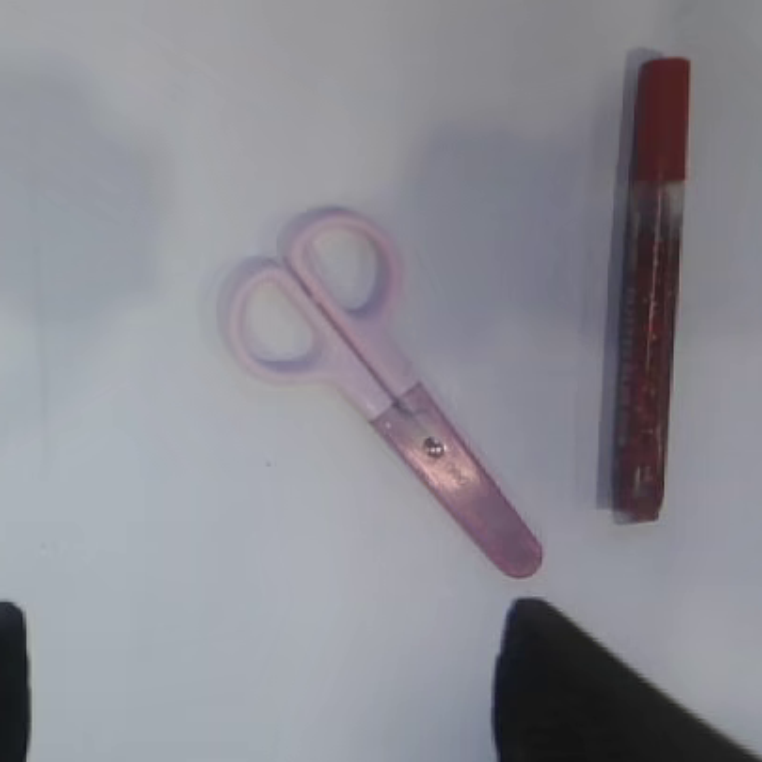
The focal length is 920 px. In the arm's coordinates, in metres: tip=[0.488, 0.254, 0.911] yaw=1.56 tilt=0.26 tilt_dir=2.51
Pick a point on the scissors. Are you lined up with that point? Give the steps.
Scissors: at (352, 356)
Spot straight below the gripper: (182, 455)
Gap right in the image ≈ 0.048 m
Gap up in the image ≈ 0.028 m
Image right, in the arm's axes = (cos(yaw), sin(yaw)) = (cos(1.56), sin(1.56)) = (0.011, 1.000)
Image up, in the arm's axes = (-sin(yaw), cos(yaw)) = (-1.000, 0.011)
Move = gap right * image right + gap up * image up = 0.048 * (0.011, 1.000) + 0.028 * (-1.000, 0.011) = (-0.027, 0.048) m
New position = tip + move = (0.488, 0.254) + (-0.027, 0.048) = (0.461, 0.302) m
Distance to move = sqrt((-0.027)^2 + 0.048^2) = 0.055 m
Lined up (within 0.02 m)? 0.055 >= 0.02, so no
